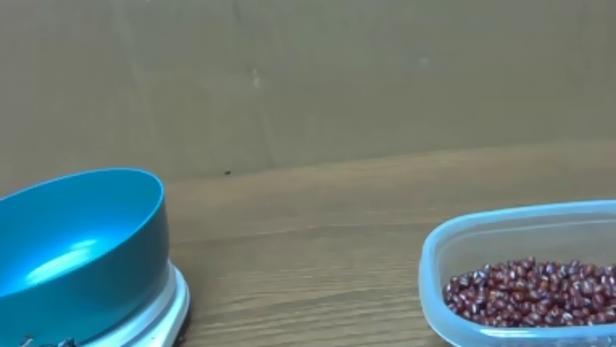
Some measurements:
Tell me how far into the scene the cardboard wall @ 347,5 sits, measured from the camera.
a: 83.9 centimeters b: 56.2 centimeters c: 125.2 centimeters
b: 56.2 centimeters

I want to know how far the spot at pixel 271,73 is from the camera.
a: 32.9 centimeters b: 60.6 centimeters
b: 60.6 centimeters

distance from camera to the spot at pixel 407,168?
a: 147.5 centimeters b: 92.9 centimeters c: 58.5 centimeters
c: 58.5 centimeters

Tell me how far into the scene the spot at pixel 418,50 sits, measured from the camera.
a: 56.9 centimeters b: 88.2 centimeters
a: 56.9 centimeters

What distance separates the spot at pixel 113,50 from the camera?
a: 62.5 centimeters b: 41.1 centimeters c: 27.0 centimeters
a: 62.5 centimeters

